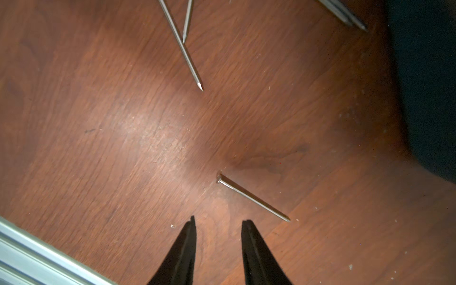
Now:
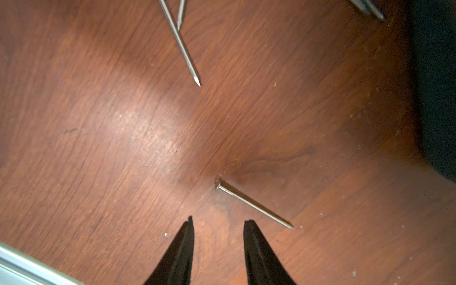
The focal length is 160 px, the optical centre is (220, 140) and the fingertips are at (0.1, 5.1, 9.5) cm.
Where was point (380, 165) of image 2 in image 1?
[369, 161]
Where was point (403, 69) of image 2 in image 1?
[385, 74]
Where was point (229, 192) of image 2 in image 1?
[229, 186]
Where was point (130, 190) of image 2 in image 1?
[140, 184]
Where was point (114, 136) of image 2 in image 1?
[127, 135]
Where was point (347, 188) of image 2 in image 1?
[339, 183]
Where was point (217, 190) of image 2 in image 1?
[218, 184]
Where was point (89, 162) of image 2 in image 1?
[105, 158]
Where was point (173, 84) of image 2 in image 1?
[178, 89]
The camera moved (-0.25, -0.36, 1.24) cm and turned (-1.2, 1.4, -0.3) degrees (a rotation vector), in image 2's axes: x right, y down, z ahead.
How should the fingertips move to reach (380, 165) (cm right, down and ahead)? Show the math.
In image 1: (369, 161)
Lens distortion: small
Corrected for the turn = (369, 161) rotated by (1.2, -1.4, 0.3) degrees = (361, 158)
Shift in x = 361 - 380 = -19 px
Pixels from centre = 361 - 220 = 141 px
Depth = (focal length * move right - pixels from centre * move ahead) / shift = (160 * (-0.25) - 141 * 1.24) / (-19) = (-40 - 174.84) / (-19) = -214.84 / (-19) = 11.3 cm
Right of the camera = (x - centre x) * depth / focal length = (380 - 220) * 11.3 / 160 = 11.3 cm
Down from the camera = (y - centre y) * depth / focal length = (165 - 140) * 11.3 / 160 = 1.8 cm
From the fingertips = (right, down, depth) - fingertips = (11.3, 1.8, 11.3) - (0.1, 5.1, 9.5) = (11.2, -3.3, 1.8) cm
Would the fingertips close on that exact spot? no
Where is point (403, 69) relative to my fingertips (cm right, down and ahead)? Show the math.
In image 1: (385, 74)
Lens distortion: small
Corrected for the turn = (385, 74) rotated by (1.2, -1.4, 0.3) degrees = (379, 73)
Shift in x = 379 - 403 = -24 px
Pixels from centre = 379 - 220 = 159 px
Depth = (focal length * move right - pixels from centre * move ahead) / shift = (160 * (-0.25) - 159 * 1.24) / (-24) = (-40 - 197.16) / (-24) = -237.16 / (-24) = 9.9 cm
Right of the camera ≈ 11.3 cm
Down from the camera ≈ -4.1 cm
From the fingertips = (right, down, depth) - fingertips = (11.3, -4.1, 9.9) - (0.1, 5.1, 9.5) = (11.2, -9.2, 0.4) cm
Would the fingertips close on that exact spot? no
